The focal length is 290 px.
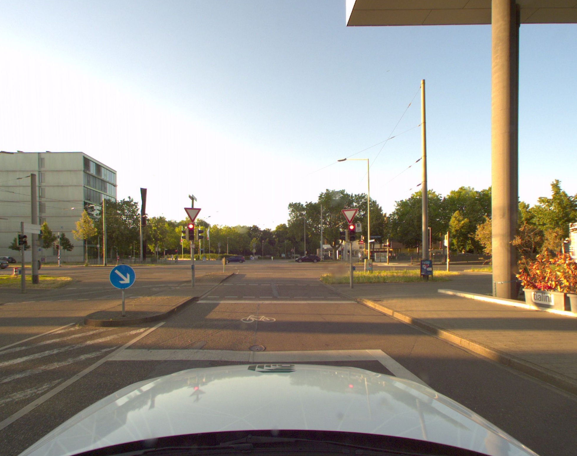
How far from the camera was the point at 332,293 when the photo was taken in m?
12.5

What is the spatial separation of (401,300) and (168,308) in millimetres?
7242

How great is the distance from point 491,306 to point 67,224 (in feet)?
269

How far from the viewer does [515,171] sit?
1163 centimetres

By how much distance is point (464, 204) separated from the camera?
68622mm

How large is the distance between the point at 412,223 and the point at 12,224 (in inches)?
3603

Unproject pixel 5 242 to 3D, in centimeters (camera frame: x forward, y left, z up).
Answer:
(6368, 6793, -320)

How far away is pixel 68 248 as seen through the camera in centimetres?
5985

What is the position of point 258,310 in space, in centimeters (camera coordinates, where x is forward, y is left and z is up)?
(817, 90, -241)

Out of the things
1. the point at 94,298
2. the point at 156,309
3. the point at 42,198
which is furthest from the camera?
the point at 42,198

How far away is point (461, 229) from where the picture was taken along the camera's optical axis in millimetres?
50087

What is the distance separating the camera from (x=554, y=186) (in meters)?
24.8

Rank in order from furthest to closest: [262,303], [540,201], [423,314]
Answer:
1. [540,201]
2. [262,303]
3. [423,314]

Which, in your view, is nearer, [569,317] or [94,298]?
[569,317]

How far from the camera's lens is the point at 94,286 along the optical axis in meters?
15.4

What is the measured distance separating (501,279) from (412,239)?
2297 inches

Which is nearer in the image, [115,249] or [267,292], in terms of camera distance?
[267,292]

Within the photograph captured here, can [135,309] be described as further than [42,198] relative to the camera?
No

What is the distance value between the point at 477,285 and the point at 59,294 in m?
20.0

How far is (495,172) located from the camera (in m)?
10.2

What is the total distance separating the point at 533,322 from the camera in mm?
6239

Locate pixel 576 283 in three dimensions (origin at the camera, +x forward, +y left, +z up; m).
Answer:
(6.79, -6.37, -1.26)

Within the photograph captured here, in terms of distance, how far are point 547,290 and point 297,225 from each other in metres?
59.5
